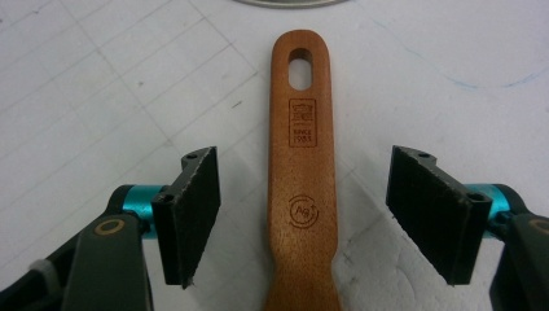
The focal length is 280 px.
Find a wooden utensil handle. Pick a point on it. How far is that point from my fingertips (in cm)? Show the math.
Where the fingertips would meet: at (296, 171), depth ≈ 11.2 cm
Wooden utensil handle: at (302, 214), depth ≈ 9.8 cm
Forward = object depth − fingertip depth = 9.8 − 11.2 = -1.4 cm
Right of the fingertips ≈ 0.1 cm
Down from the fingertips ≈ 1.4 cm
Total distance = √(forward² + right² + down²) = √((-1.4)² + 0.1² + 1.4²) = 2.0 cm
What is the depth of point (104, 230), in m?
0.061
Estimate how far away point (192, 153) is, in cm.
8.7
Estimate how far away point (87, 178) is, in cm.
11.3
